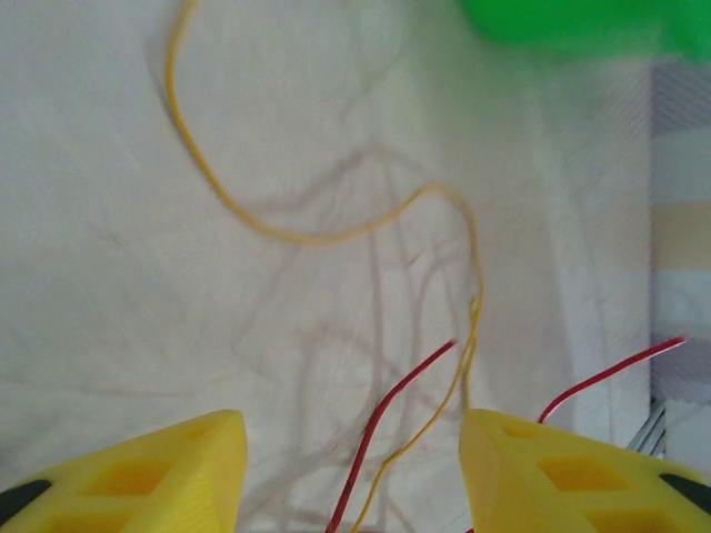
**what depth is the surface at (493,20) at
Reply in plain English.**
Around 0.214 meters.

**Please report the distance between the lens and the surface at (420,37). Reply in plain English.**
It's roughly 0.199 meters from the lens.

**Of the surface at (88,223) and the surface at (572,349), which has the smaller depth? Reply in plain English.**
The surface at (88,223) sits closer.

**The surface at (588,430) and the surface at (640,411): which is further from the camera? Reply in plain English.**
The surface at (640,411) is more distant.

